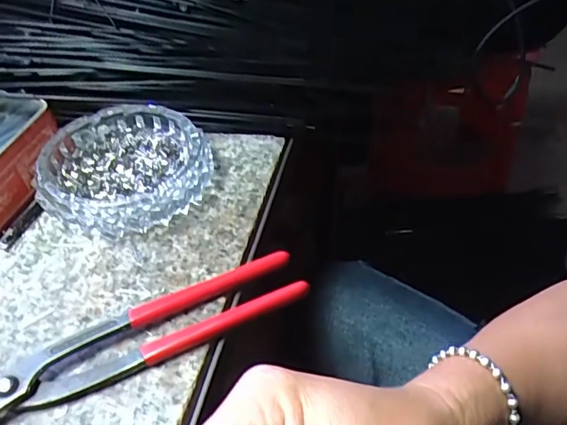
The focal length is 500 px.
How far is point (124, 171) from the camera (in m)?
0.358
